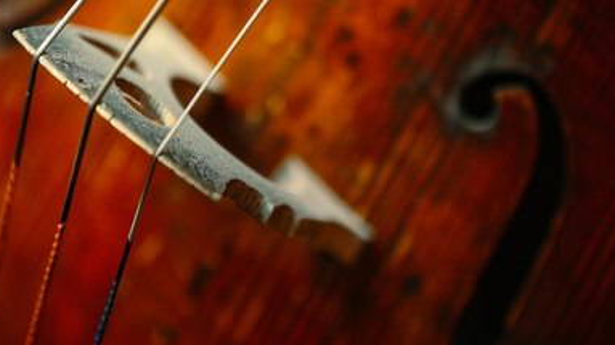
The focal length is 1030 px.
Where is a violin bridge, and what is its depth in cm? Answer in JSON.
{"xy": [191, 143], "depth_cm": 10.1}
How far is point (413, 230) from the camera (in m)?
0.13
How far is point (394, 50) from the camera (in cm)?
13.7
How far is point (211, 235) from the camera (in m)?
0.13
